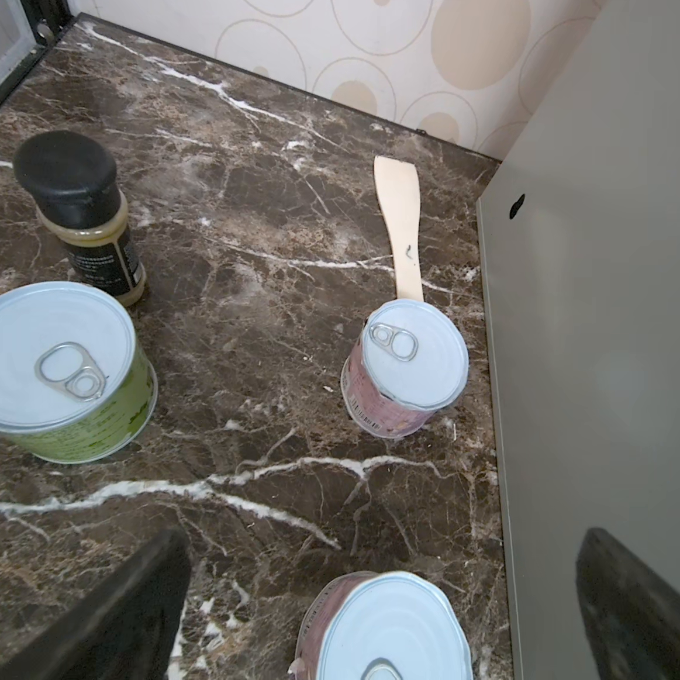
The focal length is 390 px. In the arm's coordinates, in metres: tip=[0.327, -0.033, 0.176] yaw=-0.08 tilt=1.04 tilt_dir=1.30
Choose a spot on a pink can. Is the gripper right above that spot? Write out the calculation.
Pink can: pixel (403, 376)
Spot straight below the gripper: (290, 576)
Gap right in the picture: about 0.052 m
Gap up in the picture: about 0.099 m
Picture right, in the arm's axes = (cos(yaw), sin(yaw)) = (cos(-0.08), sin(-0.08)) = (0.997, -0.080)
Picture up, in the arm's axes = (-sin(yaw), cos(yaw)) = (0.080, 0.997)
Move = gap right * picture right + gap up * picture up = 0.052 * (0.997, -0.080) + 0.099 * (0.080, 0.997) = (0.060, 0.095) m
Target = tip + move = (0.327, -0.033) + (0.060, 0.095) = (0.387, 0.062) m
Length of the move = sqrt(0.060^2 + 0.095^2) = 0.112 m
Lined up (within 0.02 m)? 0.112 >= 0.02, so no
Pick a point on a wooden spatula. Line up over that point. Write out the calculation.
Wooden spatula: pixel (395, 174)
Spot straight below the gripper: (290, 576)
Gap right in the picture: about 0.073 m
Gap up in the picture: about 0.346 m
Picture right, in the arm's axes = (cos(yaw), sin(yaw)) = (cos(-0.08), sin(-0.08)) = (0.997, -0.080)
Picture up, in the arm's axes = (-sin(yaw), cos(yaw)) = (0.080, 0.997)
Move = gap right * picture right + gap up * picture up = 0.073 * (0.997, -0.080) + 0.346 * (0.080, 0.997) = (0.100, 0.339) m
Target = tip + move = (0.327, -0.033) + (0.100, 0.339) = (0.427, 0.306) m
Length of the move = sqrt(0.100^2 + 0.339^2) = 0.353 m
Lined up before the move (within 0.02 m)? 0.353 >= 0.02, so no
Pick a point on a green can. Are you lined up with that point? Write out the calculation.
Green can: pixel (48, 374)
Spot straight below the gripper: (290, 576)
Gap right in the picture: about -0.131 m
Gap up in the picture: about 0.078 m
Picture right, in the arm's axes = (cos(yaw), sin(yaw)) = (cos(-0.08), sin(-0.08)) = (0.997, -0.080)
Picture up, in the arm's axes = (-sin(yaw), cos(yaw)) = (0.080, 0.997)
Move = gap right * picture right + gap up * picture up = -0.131 * (0.997, -0.080) + 0.078 * (0.080, 0.997) = (-0.124, 0.088) m
Target = tip + move = (0.327, -0.033) + (-0.124, 0.088) = (0.203, 0.055) m
Length of the move = sqrt((-0.124)^2 + 0.088^2) = 0.152 m
Lined up (within 0.02 m)? 0.152 >= 0.02, so no
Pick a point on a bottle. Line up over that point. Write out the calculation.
Bottle: pixel (64, 166)
Spot straight below the gripper: (290, 576)
Gap right in the picture: about -0.137 m
Gap up in the picture: about 0.158 m
Picture right, in the arm's axes = (cos(yaw), sin(yaw)) = (cos(-0.08), sin(-0.08)) = (0.997, -0.080)
Picture up, in the arm's axes = (-sin(yaw), cos(yaw)) = (0.080, 0.997)
Move = gap right * picture right + gap up * picture up = -0.137 * (0.997, -0.080) + 0.158 * (0.080, 0.997) = (-0.124, 0.168) m
Target = tip + move = (0.327, -0.033) + (-0.124, 0.168) = (0.203, 0.135) m
Length of the move = sqrt((-0.124)^2 + 0.168^2) = 0.209 m
Lined up before the move (within 0.02 m)? 0.209 >= 0.02, so no
